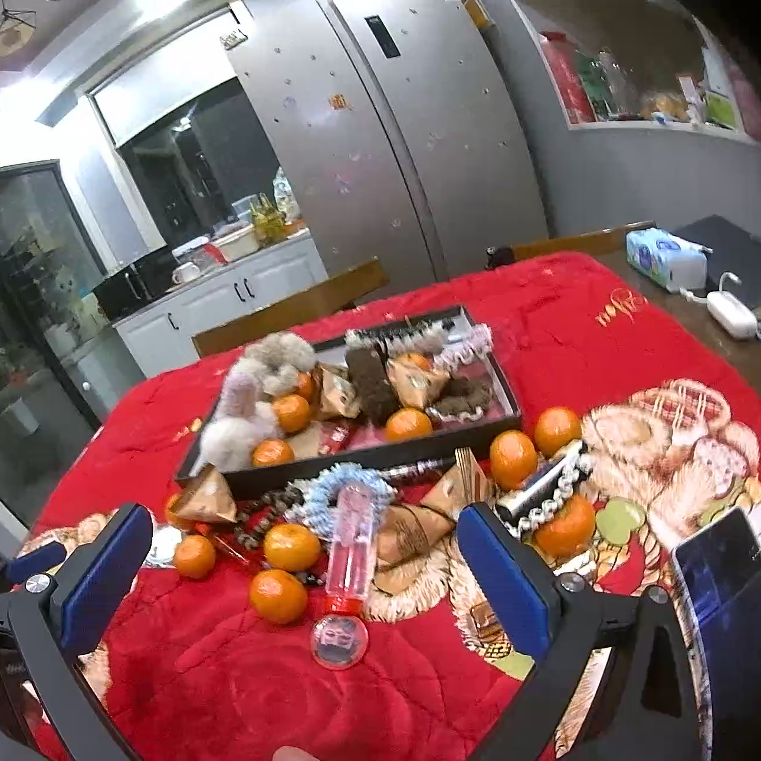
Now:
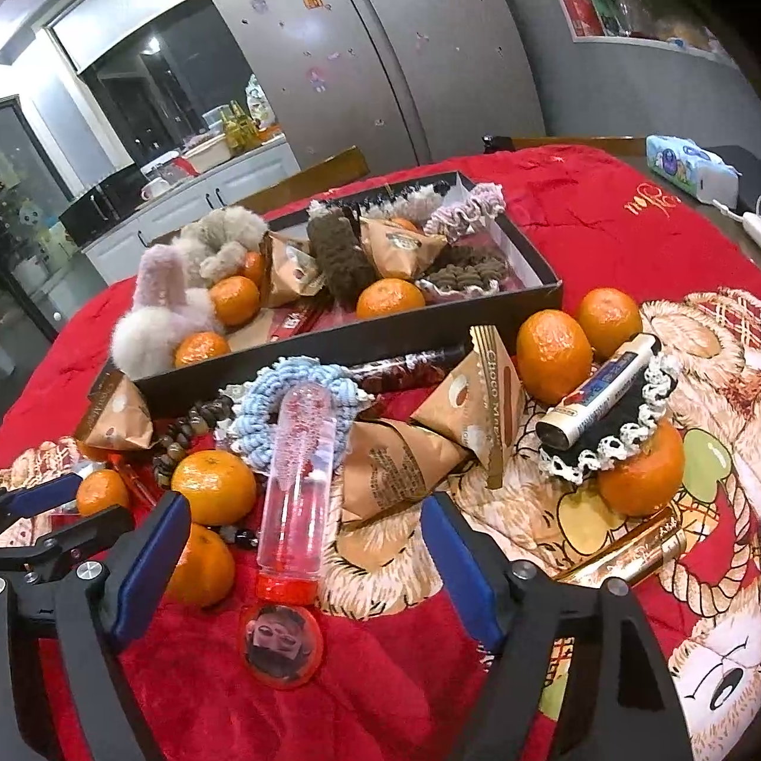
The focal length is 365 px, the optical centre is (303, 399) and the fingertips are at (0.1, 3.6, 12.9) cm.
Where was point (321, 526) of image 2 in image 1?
[365, 569]
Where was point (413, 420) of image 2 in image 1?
[421, 504]
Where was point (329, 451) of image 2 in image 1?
[370, 524]
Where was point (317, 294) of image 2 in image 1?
[356, 416]
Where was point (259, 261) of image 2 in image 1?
[309, 382]
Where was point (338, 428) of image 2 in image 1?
[375, 510]
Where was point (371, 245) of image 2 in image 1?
[396, 383]
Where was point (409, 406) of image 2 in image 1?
[419, 496]
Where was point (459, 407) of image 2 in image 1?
[449, 496]
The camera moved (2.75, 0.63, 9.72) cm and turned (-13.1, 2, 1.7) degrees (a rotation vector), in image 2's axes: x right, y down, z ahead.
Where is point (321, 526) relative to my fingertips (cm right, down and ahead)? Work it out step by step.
Same point in image 1: (365, 569)
Lens distortion: too large to triangulate
Depth: about 13.6 cm
Right of the camera: about 0.7 cm
Down from the camera: about 4.9 cm
Offset = (right, down, depth) - fingertips = (0.7, 4.9, 13.6) - (0.1, 3.6, 12.9) = (0.6, 1.3, 0.7) cm
Between the fingers? maybe
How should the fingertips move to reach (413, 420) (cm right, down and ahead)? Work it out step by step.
Same point in image 1: (421, 504)
Lens distortion: small
Corrected for the turn = (421, 504) rotated by (13.1, -2, -1.7) degrees = (405, 414)
Shift in x = 405 - 413 = -8 px, too small to triangulate
Depth: about 15.4 cm
Right of the camera: about 4.8 cm
Down from the camera: about 0.9 cm
Offset = (right, down, depth) - fingertips = (4.8, 0.9, 15.4) - (0.1, 3.6, 12.9) = (4.7, -2.7, 2.5) cm
Between the fingers? no
